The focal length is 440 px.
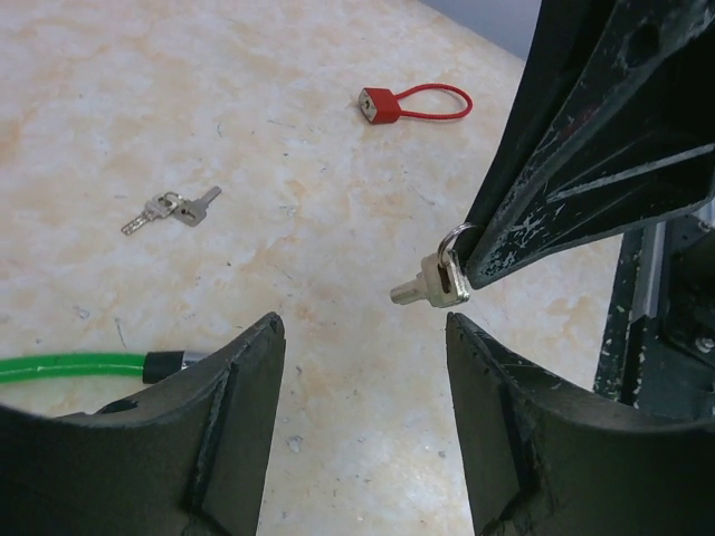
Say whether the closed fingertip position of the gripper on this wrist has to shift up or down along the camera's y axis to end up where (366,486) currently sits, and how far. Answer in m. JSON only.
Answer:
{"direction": "down", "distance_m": 0.103}

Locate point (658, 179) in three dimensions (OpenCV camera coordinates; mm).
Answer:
(97, -29, 142)

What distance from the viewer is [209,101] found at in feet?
1.254

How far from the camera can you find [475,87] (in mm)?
525

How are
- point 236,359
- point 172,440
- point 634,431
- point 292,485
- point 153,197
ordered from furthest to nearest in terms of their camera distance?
point 153,197 → point 292,485 → point 236,359 → point 172,440 → point 634,431

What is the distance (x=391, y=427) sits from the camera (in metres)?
0.267

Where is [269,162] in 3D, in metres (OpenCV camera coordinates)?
(-0.078, -0.088, 0.362)

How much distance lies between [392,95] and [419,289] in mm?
328

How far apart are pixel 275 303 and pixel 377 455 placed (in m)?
0.115

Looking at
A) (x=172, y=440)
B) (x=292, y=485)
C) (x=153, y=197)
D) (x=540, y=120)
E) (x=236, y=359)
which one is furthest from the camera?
(x=153, y=197)

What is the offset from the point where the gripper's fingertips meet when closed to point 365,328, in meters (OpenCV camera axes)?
(0.001, 0.022, 0.151)

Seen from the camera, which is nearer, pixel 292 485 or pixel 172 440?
pixel 172 440

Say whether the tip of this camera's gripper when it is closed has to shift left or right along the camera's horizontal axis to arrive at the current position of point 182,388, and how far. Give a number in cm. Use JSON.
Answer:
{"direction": "left", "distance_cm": 3.7}

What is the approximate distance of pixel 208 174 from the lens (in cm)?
33.6

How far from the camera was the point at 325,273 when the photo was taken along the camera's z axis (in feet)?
1.037

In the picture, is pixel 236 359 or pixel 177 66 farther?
pixel 177 66

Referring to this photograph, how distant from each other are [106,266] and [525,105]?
25.9 centimetres

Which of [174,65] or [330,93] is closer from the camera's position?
[174,65]

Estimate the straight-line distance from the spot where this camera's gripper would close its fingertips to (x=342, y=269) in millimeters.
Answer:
175

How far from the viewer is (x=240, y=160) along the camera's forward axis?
0.354 metres

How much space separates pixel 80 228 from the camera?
0.925 feet

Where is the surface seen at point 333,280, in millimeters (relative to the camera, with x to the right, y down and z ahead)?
(-21, 9, 314)

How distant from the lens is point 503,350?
0.362 ft

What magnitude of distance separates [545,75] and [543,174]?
2.8 centimetres

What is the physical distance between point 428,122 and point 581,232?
1.124 feet

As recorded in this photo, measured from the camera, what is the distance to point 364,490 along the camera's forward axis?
24.3 centimetres

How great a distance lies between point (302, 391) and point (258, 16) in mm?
424
